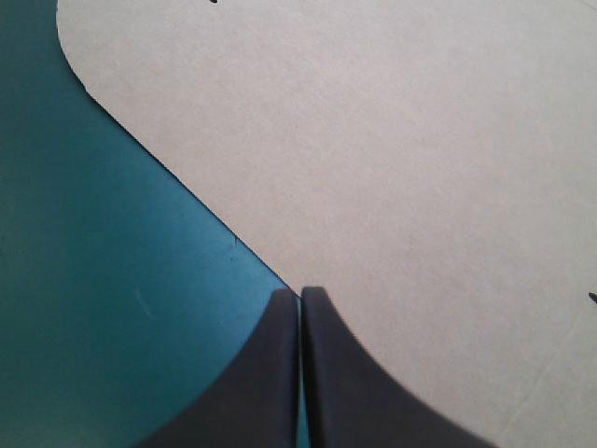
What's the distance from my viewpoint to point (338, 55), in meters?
0.276 m

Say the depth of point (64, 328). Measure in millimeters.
213 mm

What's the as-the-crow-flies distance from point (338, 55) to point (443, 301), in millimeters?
152 mm

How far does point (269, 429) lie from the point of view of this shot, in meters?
0.062 m

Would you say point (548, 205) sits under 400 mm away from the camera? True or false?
True

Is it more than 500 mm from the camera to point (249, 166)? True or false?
False

